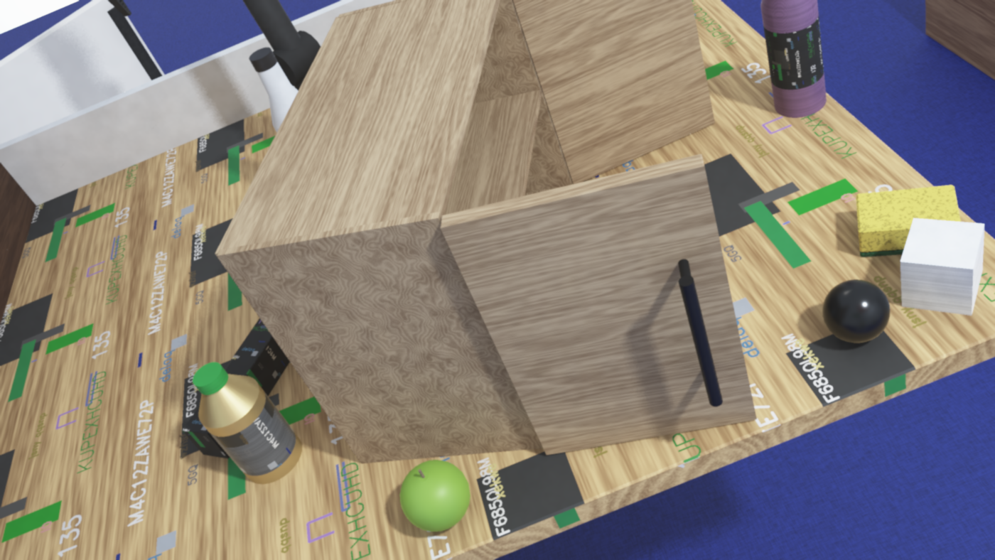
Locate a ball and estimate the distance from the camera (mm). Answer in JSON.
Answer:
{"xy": [856, 310], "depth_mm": 791}

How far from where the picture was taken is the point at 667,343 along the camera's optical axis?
0.737 m

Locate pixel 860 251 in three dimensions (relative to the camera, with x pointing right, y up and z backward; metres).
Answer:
(0.355, 0.028, -0.895)

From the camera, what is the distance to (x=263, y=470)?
36.08 inches

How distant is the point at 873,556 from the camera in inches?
56.79

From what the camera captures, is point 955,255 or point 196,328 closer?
point 955,255

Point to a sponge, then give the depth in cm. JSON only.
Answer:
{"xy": [898, 214], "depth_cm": 87.5}

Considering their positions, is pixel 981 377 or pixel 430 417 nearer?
pixel 430 417

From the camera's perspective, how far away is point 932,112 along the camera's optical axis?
7.068 ft

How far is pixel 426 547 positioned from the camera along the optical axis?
81.4cm

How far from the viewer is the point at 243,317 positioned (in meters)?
1.149

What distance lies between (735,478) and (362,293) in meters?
1.085

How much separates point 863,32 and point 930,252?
189.8 cm

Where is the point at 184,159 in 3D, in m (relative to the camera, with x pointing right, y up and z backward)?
(-0.521, 0.200, -1.519)

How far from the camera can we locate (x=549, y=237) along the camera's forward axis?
66.6cm

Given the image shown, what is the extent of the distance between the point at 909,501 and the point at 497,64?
101.8 centimetres

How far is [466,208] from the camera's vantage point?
91.1cm

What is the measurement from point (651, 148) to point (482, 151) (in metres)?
0.255
